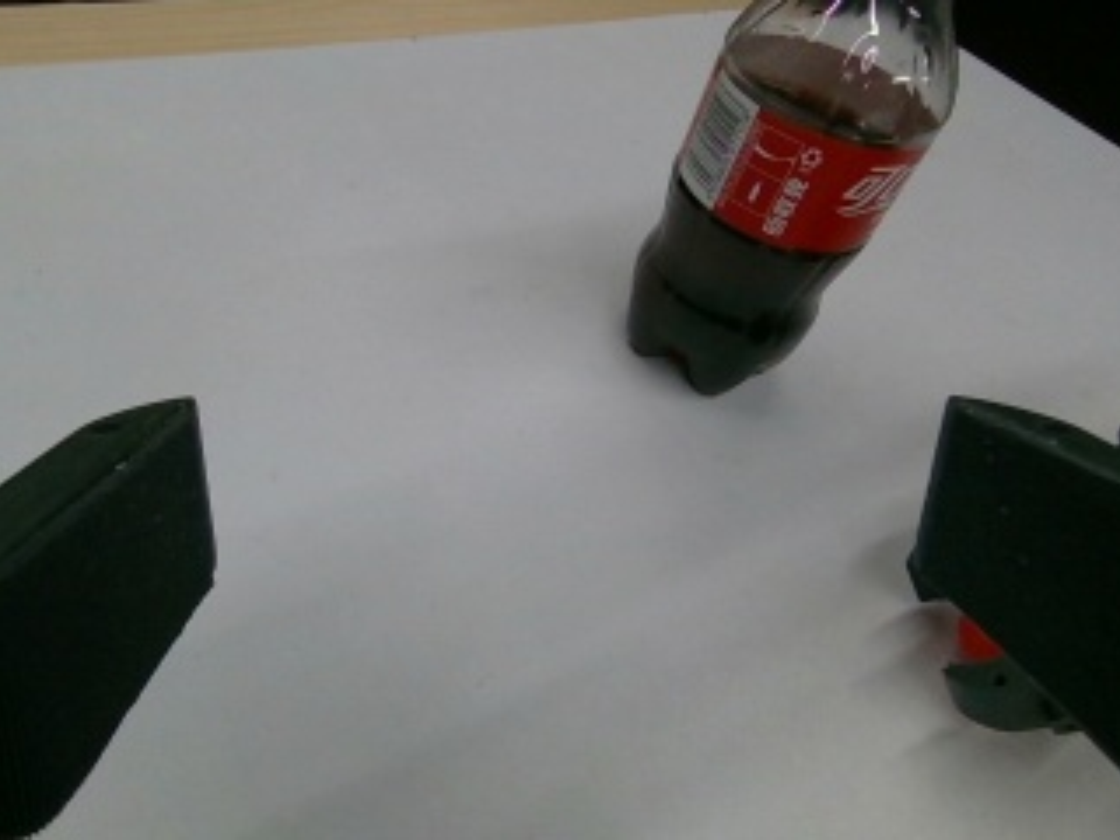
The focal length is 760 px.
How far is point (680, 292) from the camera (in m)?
0.24
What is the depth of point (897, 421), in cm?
27.1
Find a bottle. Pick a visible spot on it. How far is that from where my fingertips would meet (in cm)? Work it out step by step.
Where the fingertips would meet: at (582, 434), depth ≈ 11.2 cm
Bottle: at (827, 103), depth ≈ 18.7 cm
Ahead = object depth - fingertip depth = 18.7 - 11.2 = 7.5 cm
Right of the fingertips ≈ 6.8 cm
Down from the fingertips ≈ -8.1 cm
Straight-line distance = √(ahead² + right² + down²) = √(7.5² + 6.8² + (-8.1)²) = 13.0 cm
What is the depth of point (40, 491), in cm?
7.2
